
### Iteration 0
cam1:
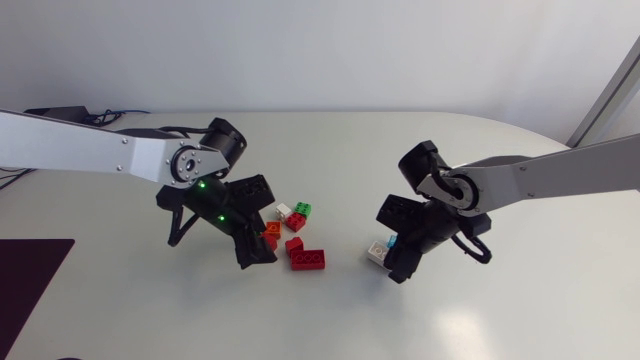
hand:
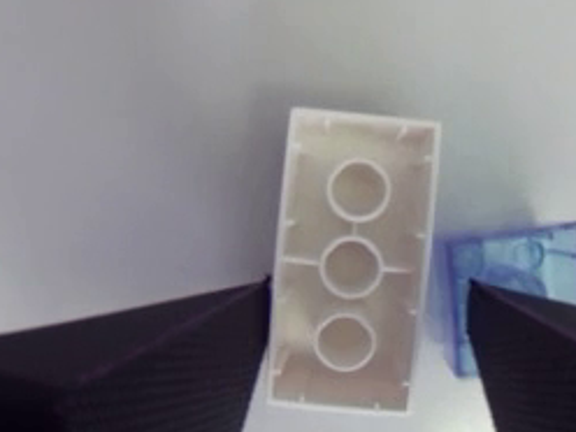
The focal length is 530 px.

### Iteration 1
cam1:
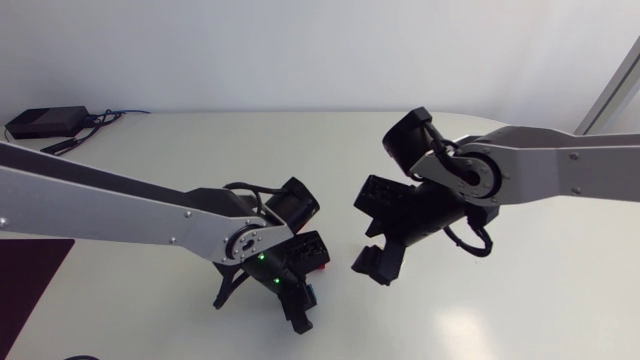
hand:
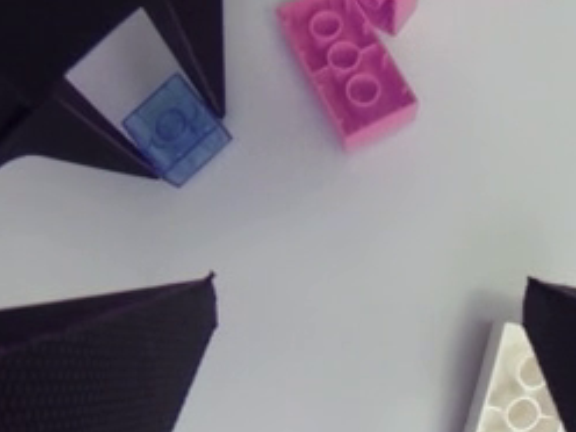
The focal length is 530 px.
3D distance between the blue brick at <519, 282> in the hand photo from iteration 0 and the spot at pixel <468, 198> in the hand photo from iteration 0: 2.6 cm.

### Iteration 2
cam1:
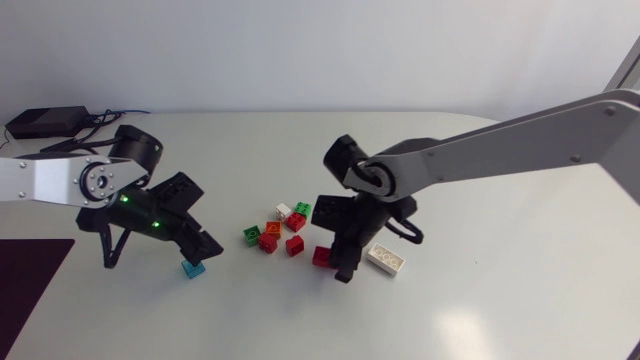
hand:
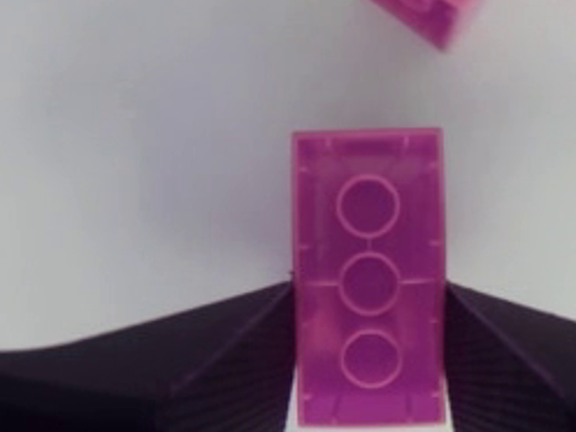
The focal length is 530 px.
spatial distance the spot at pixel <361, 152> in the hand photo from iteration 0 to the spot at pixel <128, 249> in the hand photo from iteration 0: 6.8 cm.
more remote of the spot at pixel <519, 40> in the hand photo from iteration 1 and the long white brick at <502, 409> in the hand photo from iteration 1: The spot at pixel <519, 40> in the hand photo from iteration 1.
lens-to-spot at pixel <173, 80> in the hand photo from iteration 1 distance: 20.1 cm.
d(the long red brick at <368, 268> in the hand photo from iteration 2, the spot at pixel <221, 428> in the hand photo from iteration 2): 5.2 cm.
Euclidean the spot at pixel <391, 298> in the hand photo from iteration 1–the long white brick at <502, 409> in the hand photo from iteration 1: 6.0 cm.
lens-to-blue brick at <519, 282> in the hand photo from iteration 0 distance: 11.4 cm.
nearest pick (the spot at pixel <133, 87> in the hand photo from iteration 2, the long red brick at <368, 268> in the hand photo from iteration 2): The long red brick at <368, 268> in the hand photo from iteration 2.
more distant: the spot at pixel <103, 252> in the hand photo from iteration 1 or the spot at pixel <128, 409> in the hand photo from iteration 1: The spot at pixel <103, 252> in the hand photo from iteration 1.
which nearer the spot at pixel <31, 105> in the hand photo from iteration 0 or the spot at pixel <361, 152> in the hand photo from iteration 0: The spot at pixel <361, 152> in the hand photo from iteration 0.
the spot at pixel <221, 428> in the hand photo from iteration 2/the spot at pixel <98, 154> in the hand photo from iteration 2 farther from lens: The spot at pixel <98, 154> in the hand photo from iteration 2.
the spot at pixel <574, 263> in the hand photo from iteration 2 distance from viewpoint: 12.9 cm.
